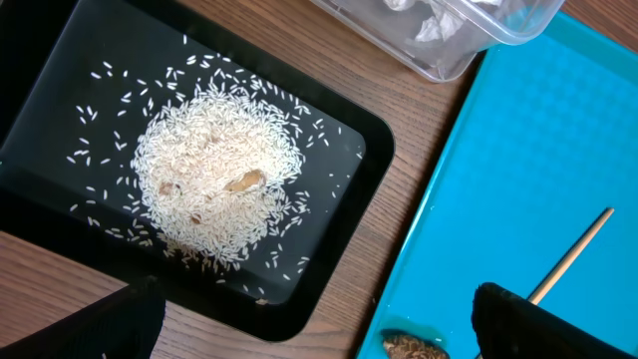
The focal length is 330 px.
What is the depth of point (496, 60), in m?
0.283
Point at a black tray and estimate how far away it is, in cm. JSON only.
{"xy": [329, 140], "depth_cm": 27.0}
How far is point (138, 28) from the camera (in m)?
0.242
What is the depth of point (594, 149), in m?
0.306
